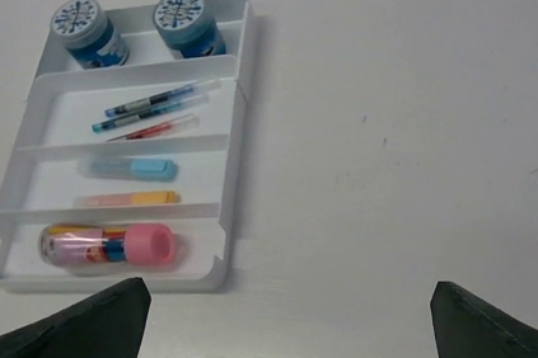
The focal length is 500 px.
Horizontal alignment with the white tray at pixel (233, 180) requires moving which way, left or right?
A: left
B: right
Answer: A
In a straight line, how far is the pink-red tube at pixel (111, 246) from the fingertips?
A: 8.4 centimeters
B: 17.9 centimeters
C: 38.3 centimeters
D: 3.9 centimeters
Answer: C
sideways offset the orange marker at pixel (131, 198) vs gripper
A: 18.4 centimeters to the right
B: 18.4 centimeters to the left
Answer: B
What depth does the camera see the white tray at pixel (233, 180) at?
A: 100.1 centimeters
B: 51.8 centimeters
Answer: B
